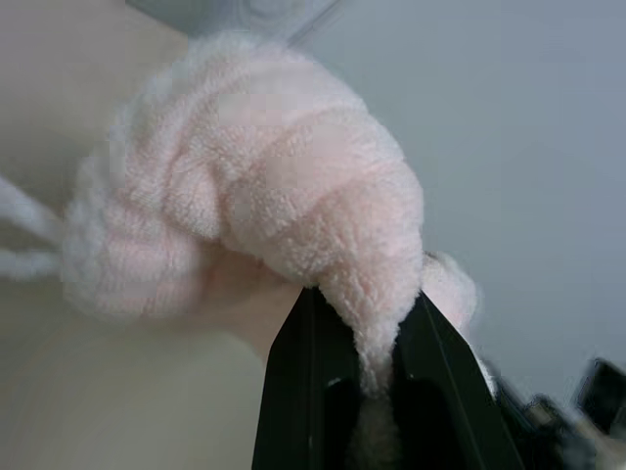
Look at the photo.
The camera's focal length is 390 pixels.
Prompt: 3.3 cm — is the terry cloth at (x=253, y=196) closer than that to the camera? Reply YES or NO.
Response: NO.

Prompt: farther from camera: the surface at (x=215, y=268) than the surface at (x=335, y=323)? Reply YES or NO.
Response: YES.

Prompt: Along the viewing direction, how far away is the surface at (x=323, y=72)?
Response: 8.6 cm.

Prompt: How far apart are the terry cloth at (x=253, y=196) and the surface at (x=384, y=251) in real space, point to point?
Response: 2.7 cm.

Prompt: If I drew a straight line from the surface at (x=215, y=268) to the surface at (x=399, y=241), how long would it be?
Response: 6.1 cm.

